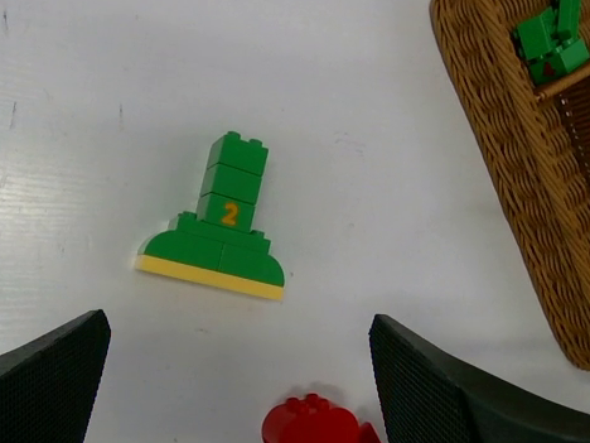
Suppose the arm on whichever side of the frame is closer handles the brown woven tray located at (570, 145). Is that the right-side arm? yes
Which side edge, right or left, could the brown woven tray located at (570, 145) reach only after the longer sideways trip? left
